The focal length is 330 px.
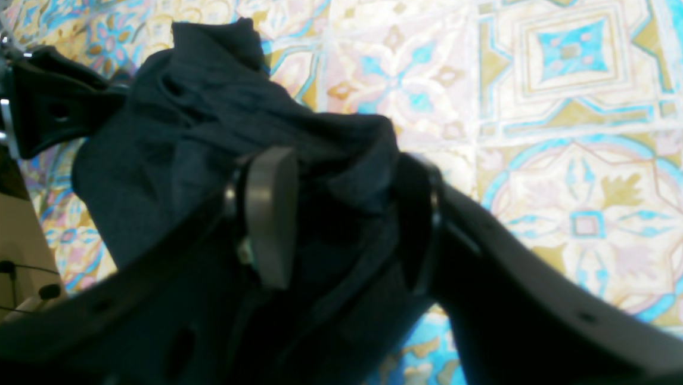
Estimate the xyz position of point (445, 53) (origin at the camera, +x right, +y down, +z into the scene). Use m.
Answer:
(0.062, -0.082, 0.193)

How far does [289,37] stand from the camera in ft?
0.77

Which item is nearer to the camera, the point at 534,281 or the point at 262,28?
the point at 534,281

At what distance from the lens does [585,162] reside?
158 mm

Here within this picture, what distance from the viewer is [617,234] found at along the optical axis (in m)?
0.15

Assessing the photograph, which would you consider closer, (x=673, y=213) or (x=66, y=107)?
(x=673, y=213)

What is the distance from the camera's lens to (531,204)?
0.532 feet

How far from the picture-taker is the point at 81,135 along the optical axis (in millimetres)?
226

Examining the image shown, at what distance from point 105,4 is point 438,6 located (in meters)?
0.33

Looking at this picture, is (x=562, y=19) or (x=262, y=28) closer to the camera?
(x=562, y=19)

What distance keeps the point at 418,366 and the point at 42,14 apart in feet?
1.69

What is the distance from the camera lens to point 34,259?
1.24 m

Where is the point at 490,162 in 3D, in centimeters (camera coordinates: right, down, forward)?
(7.9, -1.6, 17.2)

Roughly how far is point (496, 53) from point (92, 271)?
0.33 meters

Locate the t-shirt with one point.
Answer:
(210, 126)

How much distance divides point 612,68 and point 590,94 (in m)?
0.02

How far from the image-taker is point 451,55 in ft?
0.63

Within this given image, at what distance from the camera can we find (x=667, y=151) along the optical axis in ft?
0.48
